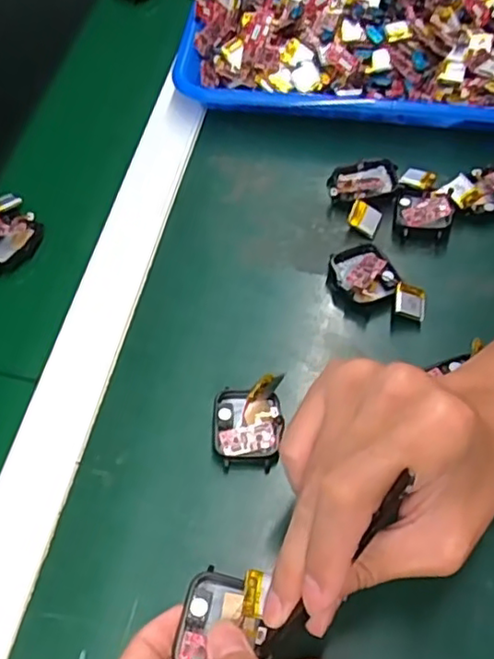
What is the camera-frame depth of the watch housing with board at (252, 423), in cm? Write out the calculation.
Opposite edges: (266, 374), (266, 473)
Physical size across the line of sight: about 5.6 cm
Size in the image = 473 - 374 = 99 px
Focal length: about 630 px
Depth = focal length * physical size / size in the image = 630 * 5.6 / 99 = 35.6 cm
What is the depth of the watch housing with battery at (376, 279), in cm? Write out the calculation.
Opposite edges: (340, 251), (419, 324)
Physical size across the line of sight: about 6.9 cm
Size in the image = sqrt((419 - 340)^2 + (324 - 251)^2) = 108 px
Depth = focal length * physical size / size in the image = 630 * 6.9 / 108 = 40.2 cm
